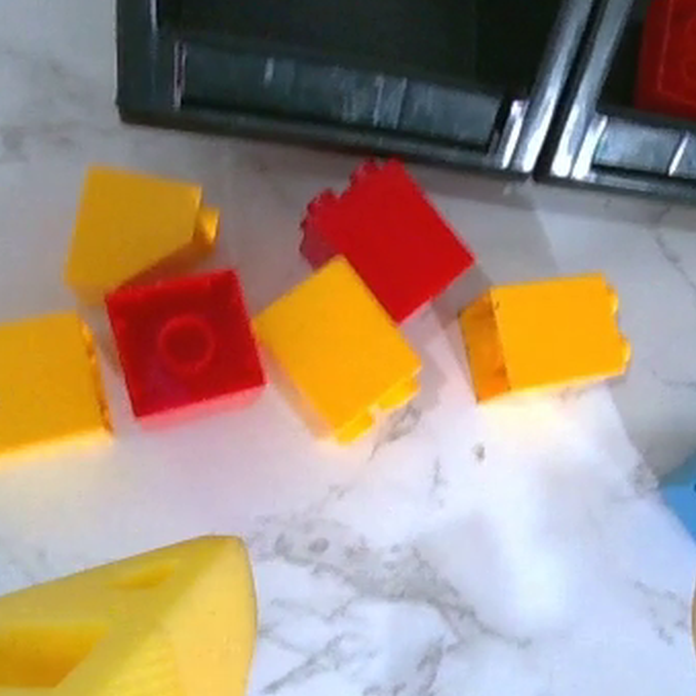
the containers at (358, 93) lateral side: left
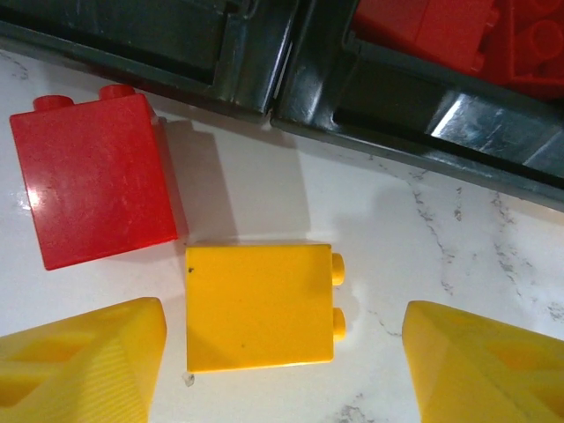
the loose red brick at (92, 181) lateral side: left
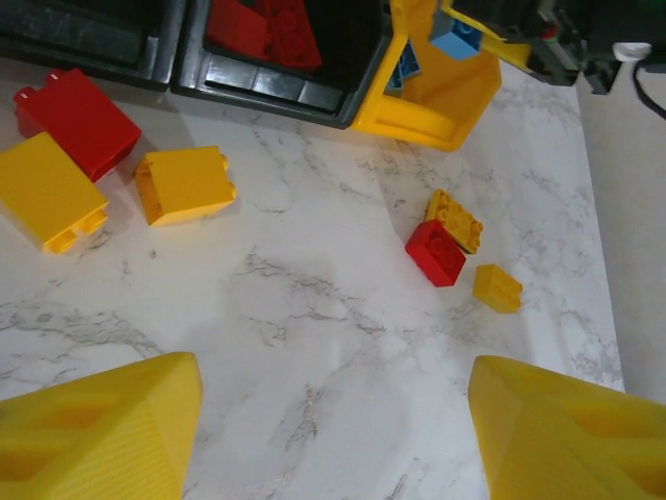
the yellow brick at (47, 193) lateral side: left
